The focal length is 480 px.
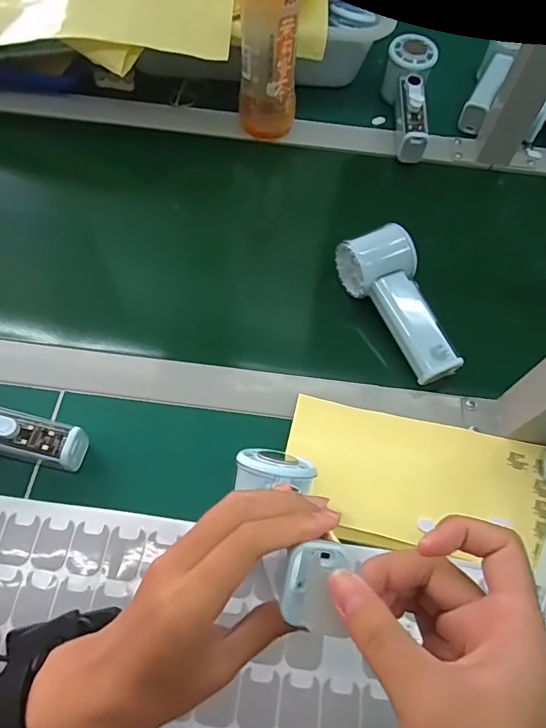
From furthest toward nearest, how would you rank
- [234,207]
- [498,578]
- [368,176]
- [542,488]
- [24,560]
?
[234,207]
[368,176]
[542,488]
[24,560]
[498,578]

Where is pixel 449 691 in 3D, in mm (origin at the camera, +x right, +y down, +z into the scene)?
(64, 118, 174)

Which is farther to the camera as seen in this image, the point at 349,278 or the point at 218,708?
the point at 349,278

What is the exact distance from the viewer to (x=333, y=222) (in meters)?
0.698

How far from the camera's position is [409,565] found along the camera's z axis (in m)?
0.223

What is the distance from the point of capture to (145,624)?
21.4cm

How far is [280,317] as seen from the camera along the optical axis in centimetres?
78.6

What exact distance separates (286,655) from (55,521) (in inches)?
7.41

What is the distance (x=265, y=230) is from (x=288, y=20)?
0.296 metres

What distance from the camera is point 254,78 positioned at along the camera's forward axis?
503mm

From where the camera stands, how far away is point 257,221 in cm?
71.8

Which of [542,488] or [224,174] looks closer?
[542,488]

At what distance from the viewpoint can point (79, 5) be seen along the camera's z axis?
50.0 cm

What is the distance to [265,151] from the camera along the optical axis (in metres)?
0.658

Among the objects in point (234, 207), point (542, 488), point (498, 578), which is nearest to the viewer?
point (498, 578)

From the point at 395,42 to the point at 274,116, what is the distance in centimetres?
17.5

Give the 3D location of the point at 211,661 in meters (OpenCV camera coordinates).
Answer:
(-0.028, 0.137, 0.223)

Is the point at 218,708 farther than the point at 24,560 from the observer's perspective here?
No

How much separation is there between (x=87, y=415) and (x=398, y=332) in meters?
0.283

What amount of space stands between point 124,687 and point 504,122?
1.949 feet

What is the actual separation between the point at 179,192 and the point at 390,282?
39.2 cm

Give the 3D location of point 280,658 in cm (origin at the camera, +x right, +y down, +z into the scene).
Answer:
(0.5, 19.7, 32.2)

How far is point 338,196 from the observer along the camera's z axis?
2.215 feet
